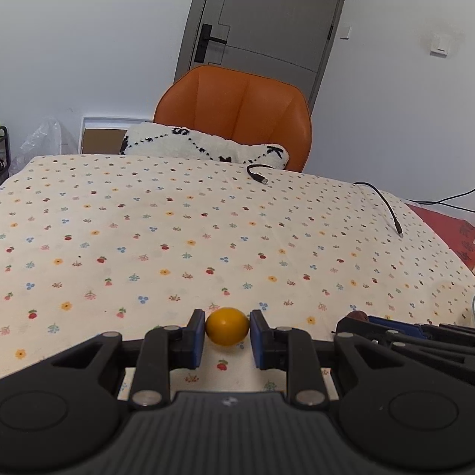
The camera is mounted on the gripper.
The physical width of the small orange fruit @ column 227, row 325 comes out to 2 cm.
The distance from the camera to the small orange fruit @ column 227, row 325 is 14 cm.
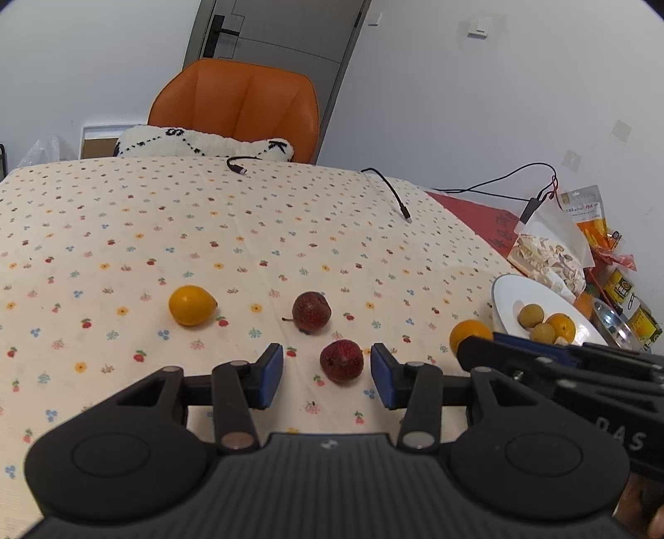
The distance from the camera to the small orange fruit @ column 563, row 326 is 24 cm.
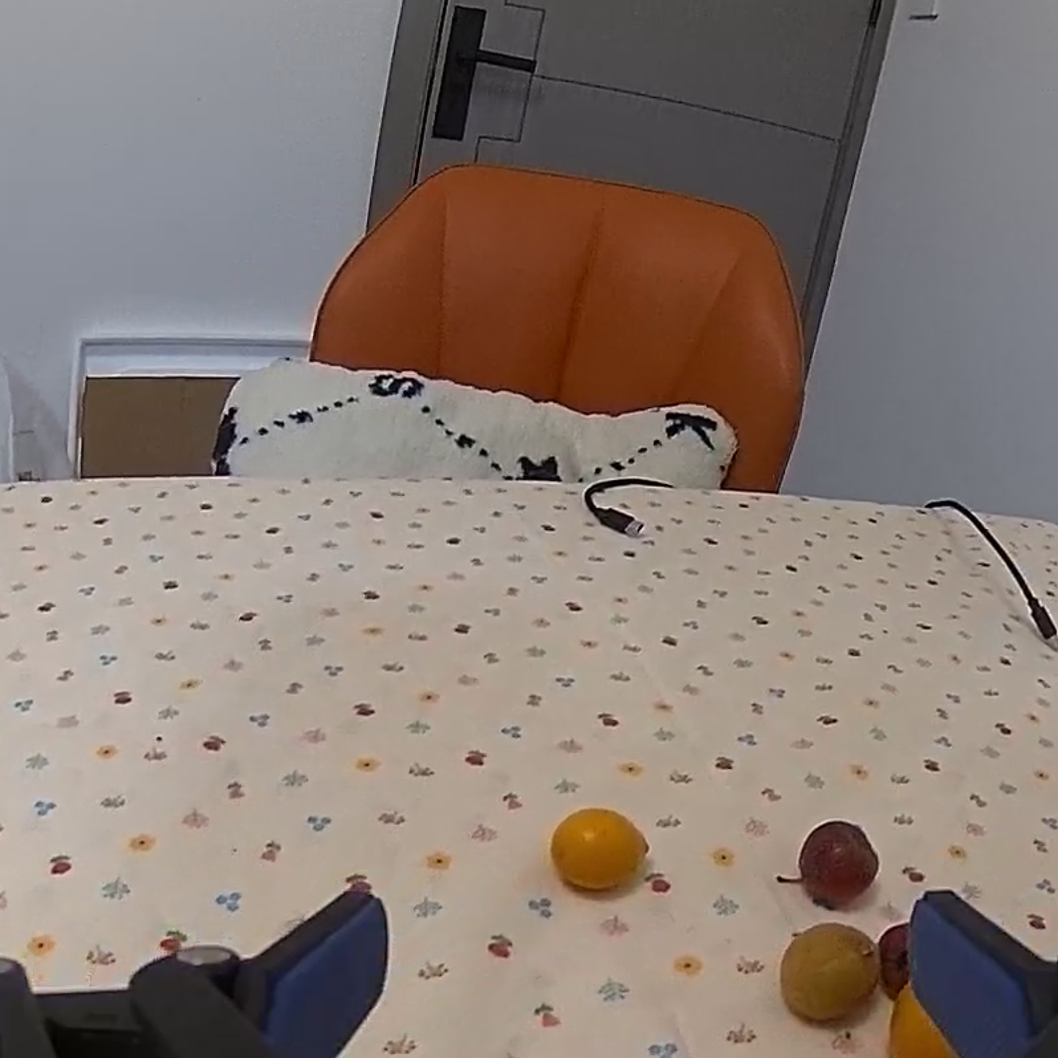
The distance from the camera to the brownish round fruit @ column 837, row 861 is 29 cm.
